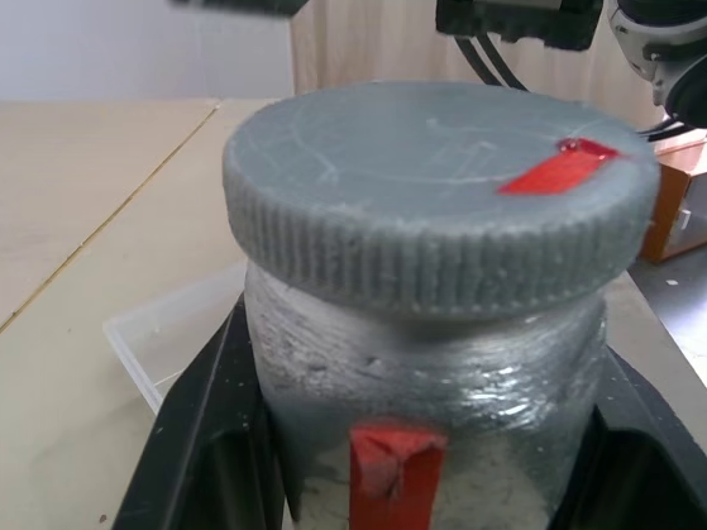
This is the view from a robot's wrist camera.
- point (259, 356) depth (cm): 6
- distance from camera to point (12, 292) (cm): 32
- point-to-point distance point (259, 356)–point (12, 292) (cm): 34
